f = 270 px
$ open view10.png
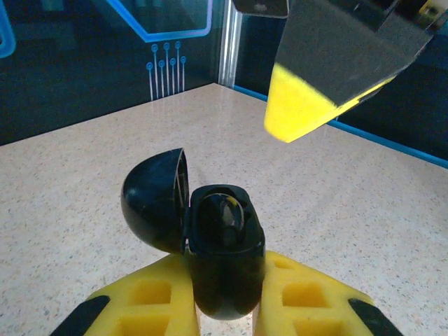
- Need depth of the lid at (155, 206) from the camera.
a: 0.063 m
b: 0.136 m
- a
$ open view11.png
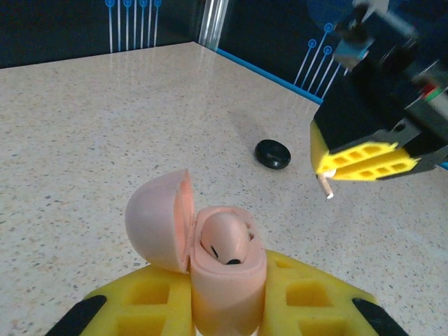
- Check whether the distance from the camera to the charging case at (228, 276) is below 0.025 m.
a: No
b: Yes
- a
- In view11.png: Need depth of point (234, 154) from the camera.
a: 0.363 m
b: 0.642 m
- a
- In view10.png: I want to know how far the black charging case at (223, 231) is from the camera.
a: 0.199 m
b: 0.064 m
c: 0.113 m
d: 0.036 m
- b
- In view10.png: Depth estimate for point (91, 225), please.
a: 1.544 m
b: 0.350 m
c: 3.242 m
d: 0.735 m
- b
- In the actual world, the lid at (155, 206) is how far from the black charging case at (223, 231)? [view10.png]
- 0.017 m
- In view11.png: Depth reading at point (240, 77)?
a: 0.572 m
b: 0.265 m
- a
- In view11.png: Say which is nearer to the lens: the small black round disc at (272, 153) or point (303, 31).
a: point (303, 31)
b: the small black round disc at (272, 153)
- b
